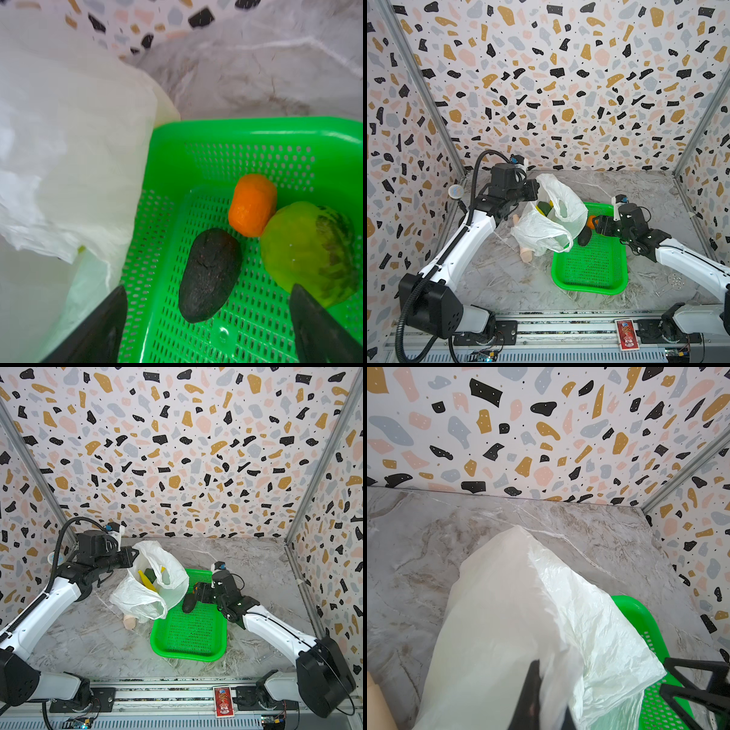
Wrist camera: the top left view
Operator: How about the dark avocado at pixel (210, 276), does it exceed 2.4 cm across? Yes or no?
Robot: yes
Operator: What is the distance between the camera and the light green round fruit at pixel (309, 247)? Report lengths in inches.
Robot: about 6 in
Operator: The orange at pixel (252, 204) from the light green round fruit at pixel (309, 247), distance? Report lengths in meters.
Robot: about 0.06 m
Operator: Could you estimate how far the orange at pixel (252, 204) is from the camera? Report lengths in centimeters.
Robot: about 20 cm
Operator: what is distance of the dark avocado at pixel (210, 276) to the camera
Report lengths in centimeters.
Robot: about 19 cm
